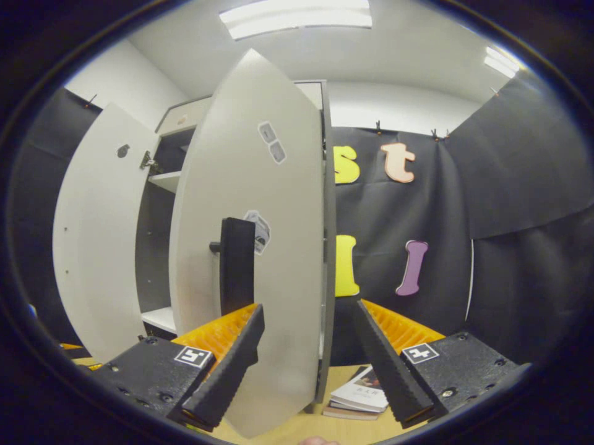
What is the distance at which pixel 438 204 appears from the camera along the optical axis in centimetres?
79.2

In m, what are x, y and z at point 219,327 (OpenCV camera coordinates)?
(-0.049, 0.074, 0.102)

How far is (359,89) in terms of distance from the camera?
4.029 feet

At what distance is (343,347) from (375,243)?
58.3 cm

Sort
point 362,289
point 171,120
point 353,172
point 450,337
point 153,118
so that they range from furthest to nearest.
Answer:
point 153,118 > point 353,172 > point 362,289 > point 171,120 > point 450,337

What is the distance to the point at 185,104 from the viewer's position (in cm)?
45.8

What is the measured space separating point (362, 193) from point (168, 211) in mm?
803

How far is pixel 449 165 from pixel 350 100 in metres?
0.868

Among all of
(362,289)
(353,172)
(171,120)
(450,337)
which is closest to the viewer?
(450,337)

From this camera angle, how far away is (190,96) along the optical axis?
150.4 centimetres

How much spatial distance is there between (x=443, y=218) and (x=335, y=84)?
1486 millimetres

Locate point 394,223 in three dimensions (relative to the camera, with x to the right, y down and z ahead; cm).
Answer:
(43.5, 0.3, 81.2)

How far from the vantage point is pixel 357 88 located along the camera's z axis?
4.071 feet

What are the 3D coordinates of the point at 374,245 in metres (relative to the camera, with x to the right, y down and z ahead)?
(0.335, 0.110, 0.806)

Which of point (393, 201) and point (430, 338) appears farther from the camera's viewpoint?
point (393, 201)

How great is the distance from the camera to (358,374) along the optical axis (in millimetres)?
587

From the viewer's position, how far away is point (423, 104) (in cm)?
109.9

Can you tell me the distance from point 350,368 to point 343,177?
3.415ft

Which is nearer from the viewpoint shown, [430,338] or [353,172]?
[430,338]

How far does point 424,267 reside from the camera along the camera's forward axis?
2.460 ft

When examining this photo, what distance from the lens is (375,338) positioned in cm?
9.1

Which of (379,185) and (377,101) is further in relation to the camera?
(377,101)

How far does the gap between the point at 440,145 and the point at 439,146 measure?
0.017 metres
